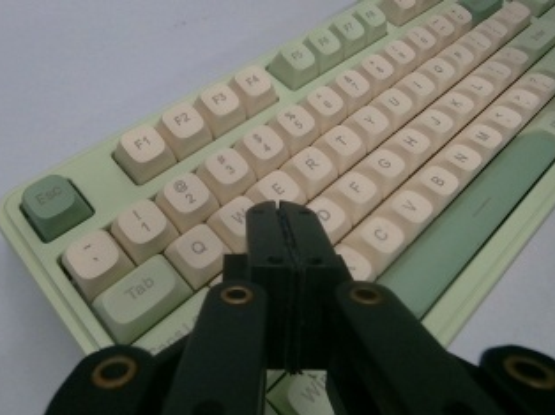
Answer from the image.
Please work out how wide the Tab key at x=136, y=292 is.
1.7 centimetres

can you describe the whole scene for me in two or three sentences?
a keyboard with a light green case and mostly cream keycaps sits at an angle on a plain pale surface, with a few green keys such as esc and the space bar. a black gripper reaches in from the bottom of the view and covers some of the keys.

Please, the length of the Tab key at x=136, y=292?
2.6 centimetres

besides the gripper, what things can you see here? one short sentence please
there's a green and cream keyboard on a plain pale surface.

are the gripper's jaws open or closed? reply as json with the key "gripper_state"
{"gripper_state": "closed"}

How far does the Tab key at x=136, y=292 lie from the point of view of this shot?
12.0 centimetres

